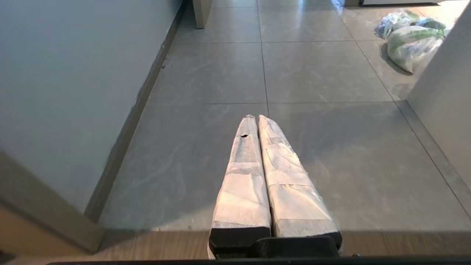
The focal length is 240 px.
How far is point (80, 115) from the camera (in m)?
0.720
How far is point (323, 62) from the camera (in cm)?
138.5
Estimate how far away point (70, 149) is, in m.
0.678
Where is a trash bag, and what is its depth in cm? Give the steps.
Position in the image: (414, 41)
Edge pixels: (397, 65), (424, 27)
Size in pixels = sqrt((424 - 397)^2 + (65 - 27)^2) = 47 px
True size: about 25.5 cm
Distance = focal length * true size / size in pixels = 240 * 25.5 / 47 = 130.2 cm
